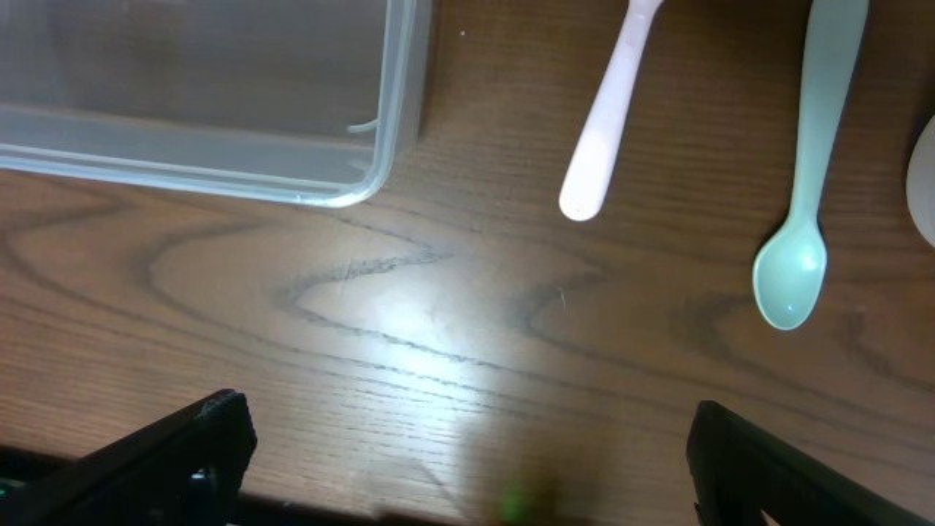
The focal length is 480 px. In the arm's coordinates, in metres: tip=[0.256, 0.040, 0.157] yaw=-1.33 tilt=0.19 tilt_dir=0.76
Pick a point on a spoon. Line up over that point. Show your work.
Spoon: at (798, 271)
Going straight down, the gripper lands at: (494, 243)
Error right in the picture ≈ 0.152 m
Error up in the picture ≈ -0.007 m
Picture right, in the arm's axes = (cos(yaw), sin(yaw)) = (cos(-1.33), sin(-1.33)) = (0.238, -0.971)
Picture up, in the arm's axes = (-sin(yaw), cos(yaw)) = (0.971, 0.238)
Move = error right × picture right + error up × picture up = 0.152 × (0.238, -0.971) + (-0.007) × (0.971, 0.238) = (0.029, -0.149) m
New position = tip + move = (0.256, 0.040) + (0.029, -0.149) = (0.285, -0.109) m
Length of the move = √(0.029² + (-0.149)²) = 0.152 m
Already lined up (within 0.02 m)? 0.152 ≥ 0.02, so no
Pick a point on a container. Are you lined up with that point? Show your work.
Container: at (402, 88)
Going straight down, the gripper lands at: (494, 243)
Error right in the picture ≈ -0.048 m
Error up in the picture ≈ 0.080 m
Picture right, in the arm's axes = (cos(yaw), sin(yaw)) = (cos(-1.33), sin(-1.33)) = (0.238, -0.971)
Picture up, in the arm's axes = (-sin(yaw), cos(yaw)) = (0.971, 0.238)
Move = error right × picture right + error up × picture up = -0.048 × (0.238, -0.971) + 0.080 × (0.971, 0.238) = (0.066, 0.066) m
New position = tip + move = (0.256, 0.040) + (0.066, 0.066) = (0.322, 0.106) m
Length of the move = √(0.066² + 0.066²) = 0.093 m
Lined up (within 0.02 m)? 0.093 ≥ 0.02, so no
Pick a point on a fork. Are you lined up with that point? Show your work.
Fork: at (602, 139)
Going straight down, the gripper lands at: (494, 243)
Error right in the picture ≈ 0.053 m
Error up in the picture ≈ 0.055 m
Picture right, in the arm's axes = (cos(yaw), sin(yaw)) = (cos(-1.33), sin(-1.33)) = (0.238, -0.971)
Picture up, in the arm's axes = (-sin(yaw), cos(yaw)) = (0.971, 0.238)
Move = error right × picture right + error up × picture up = 0.053 × (0.238, -0.971) + 0.055 × (0.971, 0.238) = (0.066, -0.038) m
New position = tip + move = (0.256, 0.040) + (0.066, -0.038) = (0.322, 0.002) m
Length of the move = √(0.066² + (-0.038)²) = 0.076 m
Lined up (within 0.02 m)? 0.076 ≥ 0.02, so no
